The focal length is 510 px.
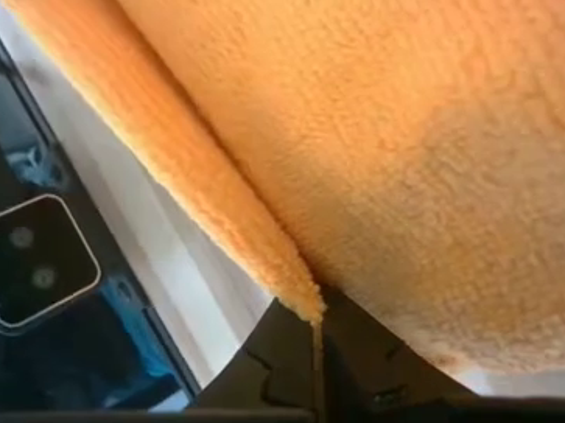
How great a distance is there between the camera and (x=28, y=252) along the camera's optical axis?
193 millimetres

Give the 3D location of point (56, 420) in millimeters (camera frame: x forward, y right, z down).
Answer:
(34, -16, 14)

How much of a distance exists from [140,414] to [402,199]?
0.066 metres

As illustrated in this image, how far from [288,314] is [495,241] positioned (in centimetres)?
3.6

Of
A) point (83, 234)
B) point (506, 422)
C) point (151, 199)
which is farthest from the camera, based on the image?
point (83, 234)

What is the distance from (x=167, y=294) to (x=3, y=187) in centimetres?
8.1

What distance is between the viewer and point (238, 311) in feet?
0.529

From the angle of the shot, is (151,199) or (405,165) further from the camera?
(151,199)

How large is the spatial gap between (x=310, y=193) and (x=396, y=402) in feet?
0.163

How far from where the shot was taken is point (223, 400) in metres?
0.059

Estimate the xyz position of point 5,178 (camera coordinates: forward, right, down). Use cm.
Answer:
(20.1, -11.5, -1.4)

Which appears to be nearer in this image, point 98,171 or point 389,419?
point 389,419

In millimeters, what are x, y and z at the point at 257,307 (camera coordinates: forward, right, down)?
(149, -8, 28)

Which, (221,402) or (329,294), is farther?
(329,294)

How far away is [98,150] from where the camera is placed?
0.185 meters

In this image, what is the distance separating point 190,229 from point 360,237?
0.248 feet

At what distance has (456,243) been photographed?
88mm

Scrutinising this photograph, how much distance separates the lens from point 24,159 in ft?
0.689

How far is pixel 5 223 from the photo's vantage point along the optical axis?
0.629ft

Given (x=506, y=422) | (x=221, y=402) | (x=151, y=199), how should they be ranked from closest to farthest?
(x=506, y=422) → (x=221, y=402) → (x=151, y=199)

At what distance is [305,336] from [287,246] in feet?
0.100

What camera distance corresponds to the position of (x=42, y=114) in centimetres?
20.6

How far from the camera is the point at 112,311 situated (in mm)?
223
